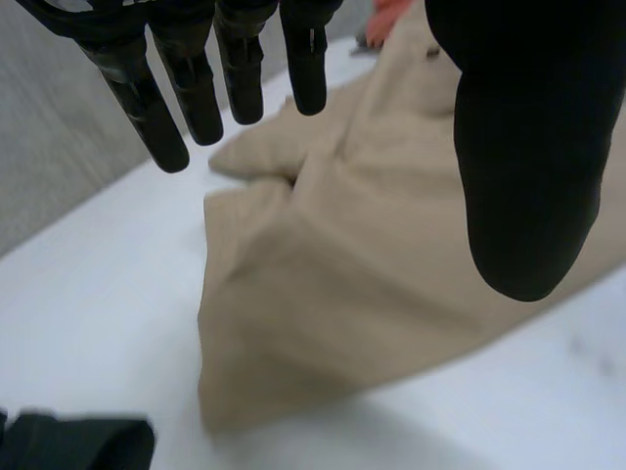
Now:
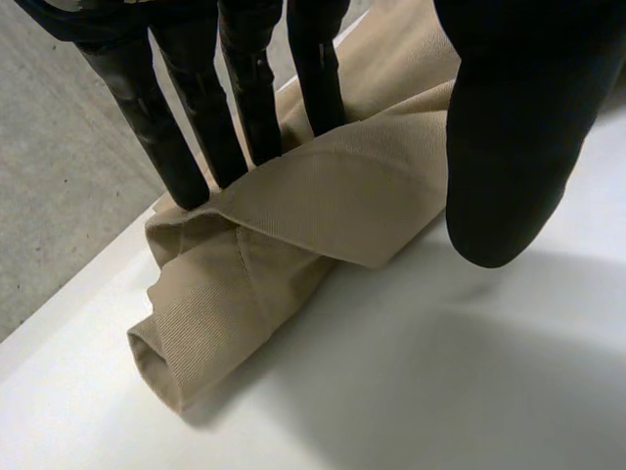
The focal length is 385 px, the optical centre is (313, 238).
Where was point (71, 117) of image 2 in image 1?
[33, 118]
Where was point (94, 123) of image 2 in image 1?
[52, 126]
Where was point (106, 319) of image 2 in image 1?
[71, 288]
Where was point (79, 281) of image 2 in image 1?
[24, 255]
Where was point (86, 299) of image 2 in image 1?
[41, 271]
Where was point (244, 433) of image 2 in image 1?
[185, 344]
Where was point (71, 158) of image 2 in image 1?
[28, 151]
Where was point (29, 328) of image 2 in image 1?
out of view
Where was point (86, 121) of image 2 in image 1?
[45, 123]
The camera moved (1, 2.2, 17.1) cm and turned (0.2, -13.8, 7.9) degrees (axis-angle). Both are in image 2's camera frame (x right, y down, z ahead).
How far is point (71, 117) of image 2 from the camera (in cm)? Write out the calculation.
Match in image 1: (33, 118)
Lens distortion: small
Without the rotation = (33, 118) rotated by (-0.2, 13.8, -7.9) degrees = (144, 164)
Parallax in x = 144 - 71 = 73 px
Pixels from centre = 144 - 313 = -169 px
Depth = (focal length * move right - pixels from centre * move ahead) / parallax = (385 * 1 - (-169) * 17.1) / 73 = (385 - (-2889.9)) / 73 = 3274.9 / 73 = 44.9 cm
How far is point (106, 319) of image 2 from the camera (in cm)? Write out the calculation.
Match in image 1: (71, 288)
Lens distortion: small
Without the rotation = (71, 288) rotated by (-0.2, 13.8, -7.9) degrees = (193, 307)
Parallax in x = 193 - 106 = 87 px
Pixels from centre = 193 - 313 = -120 px
Depth = (focal length * move right - pixels from centre * move ahead) / parallax = (385 * 1 - (-120) * 17.1) / 87 = (385 - (-2052)) / 87 = 2437 / 87 = 28.0 cm
